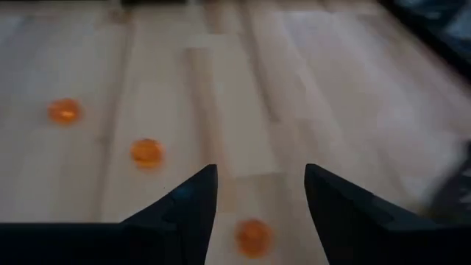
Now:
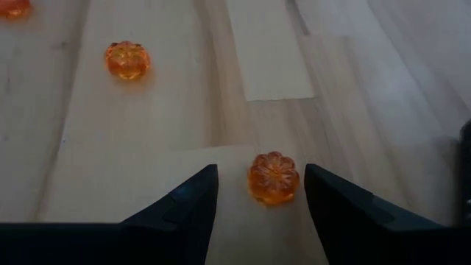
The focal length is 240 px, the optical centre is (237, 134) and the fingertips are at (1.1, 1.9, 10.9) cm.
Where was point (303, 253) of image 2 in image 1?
out of view
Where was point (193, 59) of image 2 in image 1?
[194, 146]
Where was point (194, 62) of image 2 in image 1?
[195, 148]
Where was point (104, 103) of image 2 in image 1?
[129, 185]
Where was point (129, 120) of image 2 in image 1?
[147, 198]
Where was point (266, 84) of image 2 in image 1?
[246, 163]
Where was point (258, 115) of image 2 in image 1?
[241, 189]
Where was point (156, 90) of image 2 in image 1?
[167, 173]
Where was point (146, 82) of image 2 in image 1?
[160, 167]
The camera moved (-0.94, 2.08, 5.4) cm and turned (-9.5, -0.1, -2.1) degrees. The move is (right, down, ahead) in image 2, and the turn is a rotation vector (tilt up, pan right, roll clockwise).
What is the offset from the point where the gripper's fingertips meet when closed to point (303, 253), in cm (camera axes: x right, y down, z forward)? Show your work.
Same point in image 1: out of view, so can't triangulate
Estimated depth ≈ 9.9 cm
Right of the camera = (x - centre x) * depth / focal length = (303 - 237) * 9.9 / 240 = 2.7 cm
Down from the camera = (y - centre y) * depth / focal length = (253 - 134) * 9.9 / 240 = 4.9 cm
Offset = (right, down, depth) - fingertips = (2.7, 4.9, 9.9) - (1.1, 1.9, 10.9) = (1.6, 3.0, -1.0) cm
Between the fingers? no
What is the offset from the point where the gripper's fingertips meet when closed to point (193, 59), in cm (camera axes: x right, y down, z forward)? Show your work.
Same point in image 1: (194, 146)
Lens distortion: small
Corrected for the turn = (194, 146) rotated by (9.5, 0.1, 2.1) degrees = (194, 104)
Shift in y = 104 - 59 = 45 px
Pixels from centre = 104 - 134 = -30 px
Depth = (focal length * move down - pixels from centre * move ahead) / shift = (240 * 2.08 - (-30) * 5.4) / 45 = (499.2 - (-162)) / 45 = 661.2 / 45 = 14.7 cm
Right of the camera = (x - centre x) * depth / focal length = (193 - 237) * 14.7 / 240 = -2.7 cm
Down from the camera = (y - centre y) * depth / focal length = (59 - 134) * 14.7 / 240 = -4.6 cm
Offset = (right, down, depth) - fingertips = (-2.7, -4.6, 14.7) - (1.1, 1.9, 10.9) = (-3.8, -6.5, 3.8) cm
Between the fingers? no
